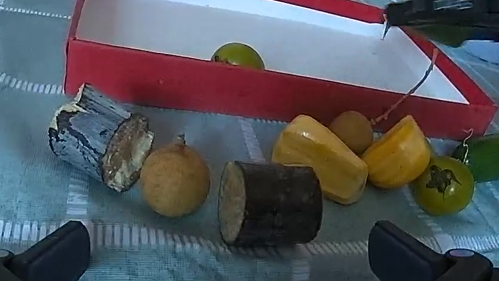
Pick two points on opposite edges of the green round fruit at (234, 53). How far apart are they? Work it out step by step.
Real size ≈ 2.7 cm
Opposite edges: (217, 50), (261, 58)
Apparent size = sqrt((261 - 217)^2 + (58 - 50)^2) = 45 px
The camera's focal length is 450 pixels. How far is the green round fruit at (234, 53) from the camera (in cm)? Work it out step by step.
Distance = focal length * real size / apparent size = 450 * 2.7 / 45 = 27.0 cm
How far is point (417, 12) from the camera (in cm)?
25.8
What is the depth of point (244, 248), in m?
0.18
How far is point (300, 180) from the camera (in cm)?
17.3
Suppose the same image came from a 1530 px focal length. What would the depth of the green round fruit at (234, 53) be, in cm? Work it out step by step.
Distance = focal length * real size / apparent size = 1530 * 2.7 / 45 = 91.8 cm
